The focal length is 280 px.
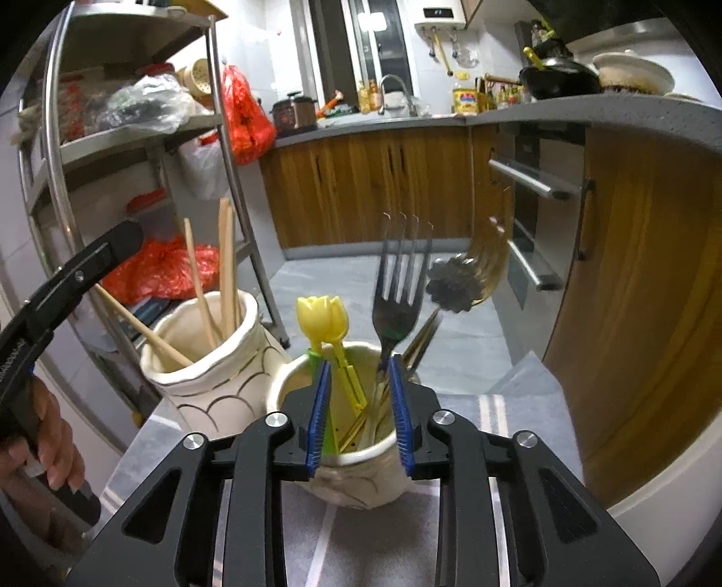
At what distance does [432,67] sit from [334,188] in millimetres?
1161

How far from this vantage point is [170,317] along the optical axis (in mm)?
157

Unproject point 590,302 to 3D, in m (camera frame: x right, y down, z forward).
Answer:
(0.395, 0.006, 0.361)

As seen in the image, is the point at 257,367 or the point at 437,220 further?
the point at 437,220

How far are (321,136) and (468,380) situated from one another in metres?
1.352

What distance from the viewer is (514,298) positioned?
80.9cm

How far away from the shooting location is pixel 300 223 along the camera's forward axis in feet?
5.333

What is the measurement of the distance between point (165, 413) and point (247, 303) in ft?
0.715

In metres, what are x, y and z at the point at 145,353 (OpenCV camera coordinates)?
(-0.127, 0.032, 0.125)

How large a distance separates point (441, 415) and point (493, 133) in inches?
42.28

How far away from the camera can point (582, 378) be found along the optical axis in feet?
1.212

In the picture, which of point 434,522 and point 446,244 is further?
point 446,244

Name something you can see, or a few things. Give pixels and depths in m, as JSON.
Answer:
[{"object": "fork", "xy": [395, 318], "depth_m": 0.133}]

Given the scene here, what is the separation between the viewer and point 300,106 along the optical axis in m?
1.340

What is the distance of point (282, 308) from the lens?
133.4 centimetres

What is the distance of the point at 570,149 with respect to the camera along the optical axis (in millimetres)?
351

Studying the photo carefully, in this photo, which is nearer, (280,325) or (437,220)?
(280,325)

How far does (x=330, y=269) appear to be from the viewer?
160.4cm
